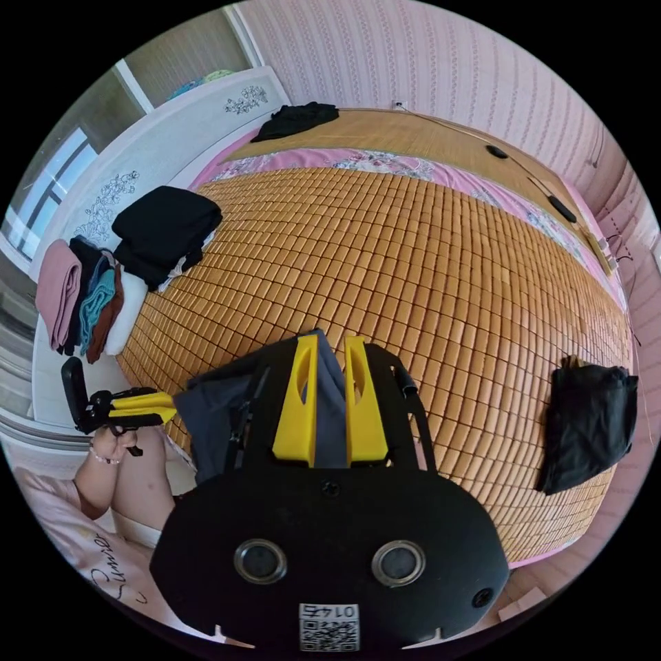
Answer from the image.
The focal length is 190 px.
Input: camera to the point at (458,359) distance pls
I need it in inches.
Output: 10.4 inches.
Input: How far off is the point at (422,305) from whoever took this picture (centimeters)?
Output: 30.1 centimeters.
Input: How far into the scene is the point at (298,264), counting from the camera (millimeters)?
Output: 363 millimeters.
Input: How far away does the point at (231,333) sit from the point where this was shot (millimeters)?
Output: 343 millimeters.
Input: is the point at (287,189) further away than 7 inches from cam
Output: Yes.
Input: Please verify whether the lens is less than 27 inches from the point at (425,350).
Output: Yes.
